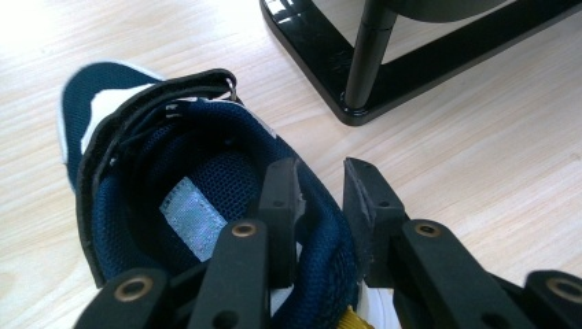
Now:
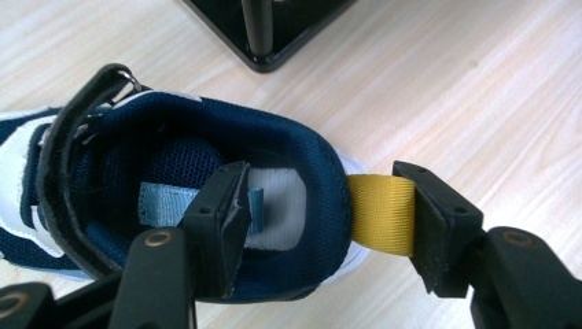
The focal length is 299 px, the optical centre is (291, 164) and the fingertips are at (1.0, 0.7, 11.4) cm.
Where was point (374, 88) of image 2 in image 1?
[461, 160]
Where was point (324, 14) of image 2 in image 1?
[419, 83]
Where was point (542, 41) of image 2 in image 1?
out of view
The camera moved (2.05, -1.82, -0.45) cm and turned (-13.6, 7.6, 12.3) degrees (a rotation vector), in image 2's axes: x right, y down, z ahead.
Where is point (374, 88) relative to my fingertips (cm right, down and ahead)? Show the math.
In image 1: (461, 160)
Lens distortion: small
With the camera's turn undone = (461, 160) rotated by (13.6, -7.6, -12.3) degrees = (406, 59)
Parallax in x = 406 - 374 = 32 px
Pixels from centre = 406 - 291 = 115 px
Depth = (focal length * move right - pixels from centre * move ahead) / parallax = (299 * 2.05 - 115 * (-0.45)) / 32 = (612.95 - (-51.75)) / 32 = 664.7 / 32 = 20.8 cm
Right of the camera = (x - centre x) * depth / focal length = (374 - 291) * 20.8 / 299 = 5.8 cm
Down from the camera = (y - centre y) * depth / focal length = (88 - 164) * 20.8 / 299 = -5.3 cm
Offset = (right, down, depth) - fingertips = (5.8, -5.3, 20.8) - (1.0, 0.7, 11.4) = (4.8, -6.0, 9.4) cm
If I closed now, would that point be between the fingertips? no
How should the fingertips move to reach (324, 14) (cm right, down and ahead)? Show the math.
In image 1: (419, 83)
Lens distortion: small
With the camera's turn undone = (419, 83) rotated by (13.6, -7.6, -12.3) degrees = (357, -18)
Parallax in x = 357 - 324 = 33 px
Pixels from centre = 357 - 291 = 66 px
Depth = (focal length * move right - pixels from centre * move ahead) / parallax = (299 * 2.05 - 66 * (-0.45)) / 33 = (612.95 - (-29.7)) / 33 = 642.65 / 33 = 19.5 cm
Right of the camera = (x - centre x) * depth / focal length = (324 - 291) * 19.5 / 299 = 2.2 cm
Down from the camera = (y - centre y) * depth / focal length = (14 - 164) * 19.5 / 299 = -9.8 cm
Offset = (right, down, depth) - fingertips = (2.2, -9.8, 19.5) - (1.0, 0.7, 11.4) = (1.2, -10.5, 8.1) cm
If I closed now, would that point be between the fingertips? no
